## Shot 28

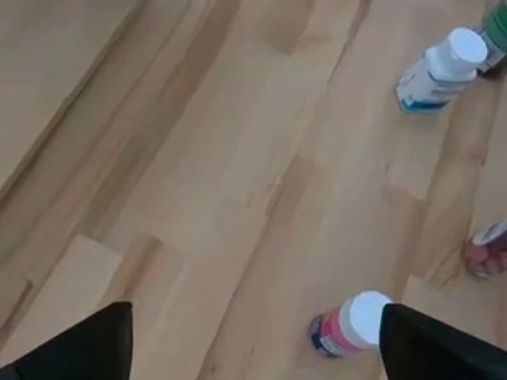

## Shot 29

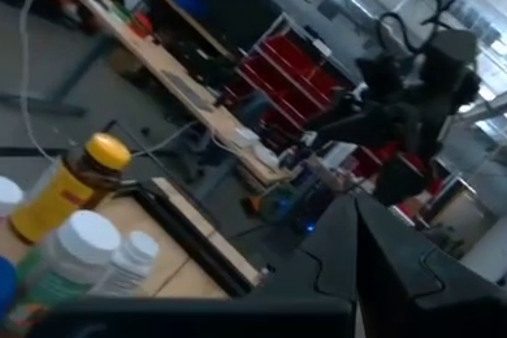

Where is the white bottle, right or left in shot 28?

right

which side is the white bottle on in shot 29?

left

